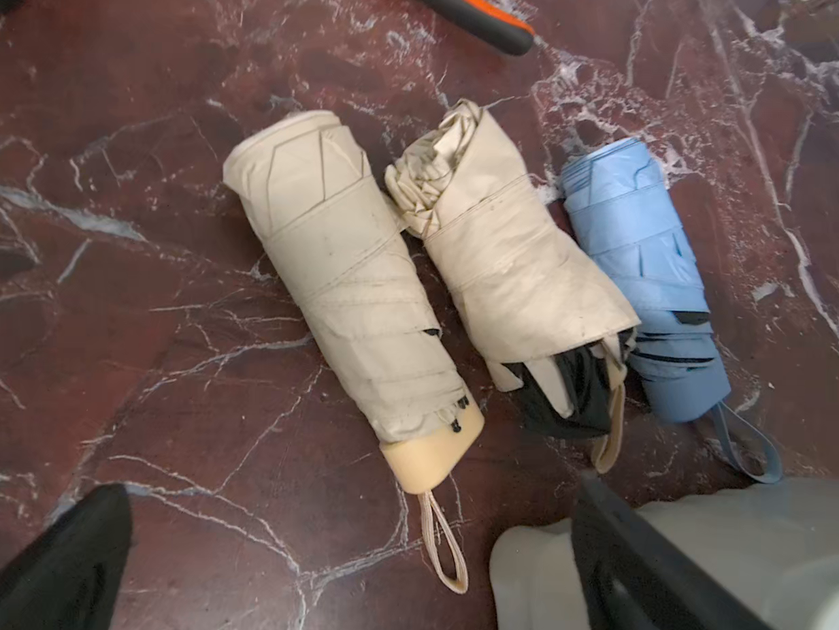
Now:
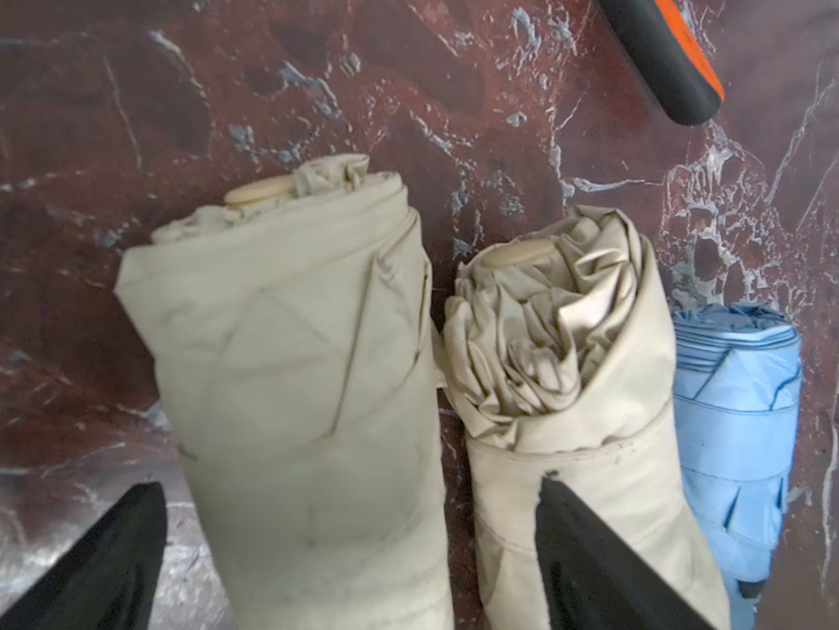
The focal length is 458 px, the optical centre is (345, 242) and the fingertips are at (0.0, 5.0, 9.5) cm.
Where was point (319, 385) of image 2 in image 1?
[312, 181]
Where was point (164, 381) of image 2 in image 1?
[251, 205]
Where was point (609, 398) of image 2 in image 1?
[472, 175]
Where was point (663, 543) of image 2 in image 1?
[538, 245]
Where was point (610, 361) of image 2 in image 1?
[465, 157]
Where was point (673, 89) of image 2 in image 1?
[499, 37]
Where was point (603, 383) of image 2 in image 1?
[464, 168]
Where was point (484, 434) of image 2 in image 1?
[425, 229]
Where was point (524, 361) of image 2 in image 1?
[421, 173]
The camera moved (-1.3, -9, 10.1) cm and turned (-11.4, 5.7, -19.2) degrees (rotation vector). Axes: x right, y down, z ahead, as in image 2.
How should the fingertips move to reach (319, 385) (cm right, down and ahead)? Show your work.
Match in image 1: (312, 181)
Lens distortion: small
Without the rotation = (312, 181) rotated by (11.4, -5.7, 19.2) degrees = (303, 69)
Disparity in y = 69 - 385 = -316 px
Pixels from centre = 69 - 242 = -173 px
Depth = (focal length * move down - pixels from centre * move ahead) / disparity = (458 * (-9) - (-173) * 10.1) / (-316) = (-4122 - (-1747.3)) / (-316) = -2374.7 / (-316) = 7.5 cm
Right of the camera = (x - centre x) * depth / focal length = (319 - 345) * 7.5 / 458 = -0.4 cm
Down from the camera = (y - centre y) * depth / focal length = (385 - 242) * 7.5 / 458 = 2.3 cm
From the fingertips = (right, down, depth) - fingertips = (-0.4, 2.3, 7.5) - (0.0, 5.0, 9.5) = (-0.4, -2.7, -2.0) cm
If I closed now, would that point be between the fingertips? no
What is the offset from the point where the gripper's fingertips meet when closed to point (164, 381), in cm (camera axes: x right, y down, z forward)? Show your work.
Match in image 1: (251, 205)
Lens distortion: small
Without the rotation = (251, 205) rotated by (11.4, -5.7, 19.2) degrees = (232, 71)
Disparity in y = 71 - 381 = -310 px
Pixels from centre = 71 - 242 = -171 px
Depth = (focal length * move down - pixels from centre * move ahead) / disparity = (458 * (-9) - (-171) * 10.1) / (-310) = (-4122 - (-1727.1)) / (-310) = -2394.9 / (-310) = 7.7 cm
Right of the camera = (x - centre x) * depth / focal length = (164 - 345) * 7.7 / 458 = -3.0 cm
Down from the camera = (y - centre y) * depth / focal length = (381 - 242) * 7.7 / 458 = 2.3 cm
From the fingertips = (right, down, depth) - fingertips = (-3.0, 2.3, 7.7) - (0.0, 5.0, 9.5) = (-3.0, -2.7, -1.8) cm
If I closed now, would that point be between the fingertips? no
